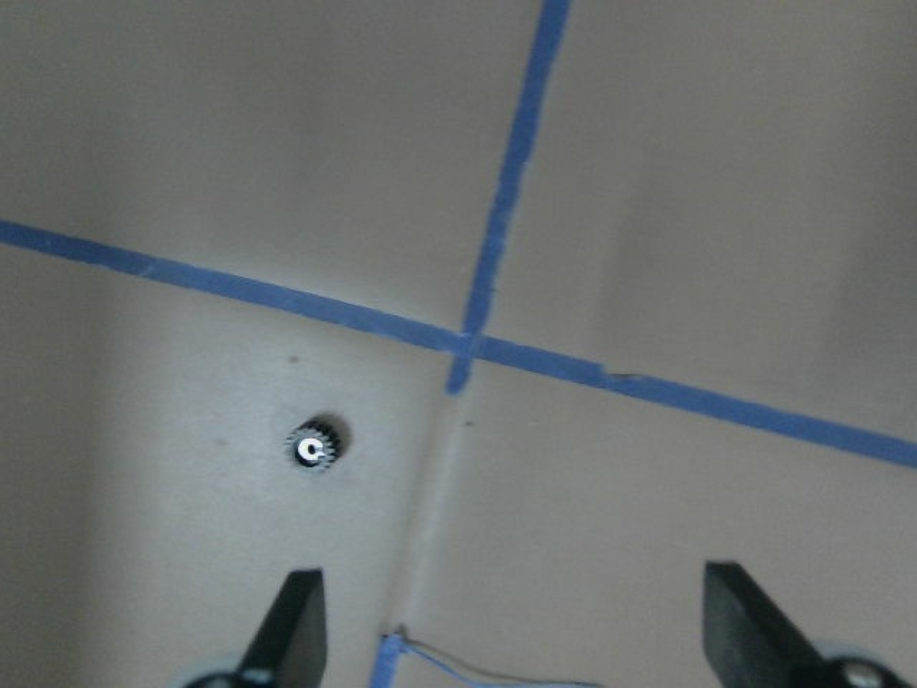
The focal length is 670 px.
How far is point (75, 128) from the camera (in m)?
0.274
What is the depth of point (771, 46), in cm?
23.5
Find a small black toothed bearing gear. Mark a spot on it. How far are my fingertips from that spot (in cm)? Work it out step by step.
Where the fingertips would meet: at (510, 584), depth ~ 16.0 cm
Small black toothed bearing gear: at (313, 445), depth ~ 28.7 cm
Ahead = object depth - fingertip depth = 28.7 - 16.0 = 12.7 cm
Right of the fingertips ~ -7.6 cm
Down from the fingertips ~ -1.4 cm
Total distance = sqrt(ahead**2 + right**2 + down**2) = sqrt(12.7**2 + (-7.6)**2 + (-1.4)**2) = 14.9 cm
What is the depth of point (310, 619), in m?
0.133
